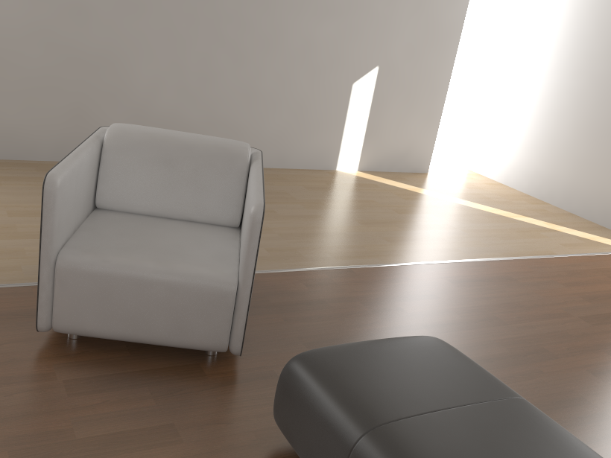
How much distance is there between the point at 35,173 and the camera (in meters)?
4.29

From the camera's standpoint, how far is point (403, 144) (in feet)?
20.1

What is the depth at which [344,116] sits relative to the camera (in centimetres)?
569

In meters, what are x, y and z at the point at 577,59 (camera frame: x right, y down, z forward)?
(2.35, -1.46, 5.77)

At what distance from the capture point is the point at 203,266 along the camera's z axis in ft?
7.87

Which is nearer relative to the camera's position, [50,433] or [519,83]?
[50,433]

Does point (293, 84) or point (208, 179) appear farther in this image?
point (293, 84)

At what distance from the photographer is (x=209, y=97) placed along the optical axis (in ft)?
16.5

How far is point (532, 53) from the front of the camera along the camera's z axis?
243 inches

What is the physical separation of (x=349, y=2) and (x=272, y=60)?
800 millimetres

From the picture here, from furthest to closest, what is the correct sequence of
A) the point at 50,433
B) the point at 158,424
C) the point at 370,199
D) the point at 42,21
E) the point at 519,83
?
the point at 519,83, the point at 370,199, the point at 42,21, the point at 158,424, the point at 50,433

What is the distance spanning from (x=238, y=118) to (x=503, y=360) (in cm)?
303

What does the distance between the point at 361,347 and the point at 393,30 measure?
13.4ft

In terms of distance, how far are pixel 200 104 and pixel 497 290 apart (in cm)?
260

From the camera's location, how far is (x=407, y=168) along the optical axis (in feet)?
20.5

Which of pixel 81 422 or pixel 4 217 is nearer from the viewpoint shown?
pixel 81 422

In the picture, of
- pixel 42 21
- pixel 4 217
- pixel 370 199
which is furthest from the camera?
pixel 370 199

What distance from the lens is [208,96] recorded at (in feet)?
16.5

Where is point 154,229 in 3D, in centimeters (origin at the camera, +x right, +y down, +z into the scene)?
(-62, 0, 269)

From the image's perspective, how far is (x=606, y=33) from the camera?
18.2 feet

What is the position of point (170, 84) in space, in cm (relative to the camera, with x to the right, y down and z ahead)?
(-100, -107, 484)

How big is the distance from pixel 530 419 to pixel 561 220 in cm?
398

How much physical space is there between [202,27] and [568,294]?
10.1 feet
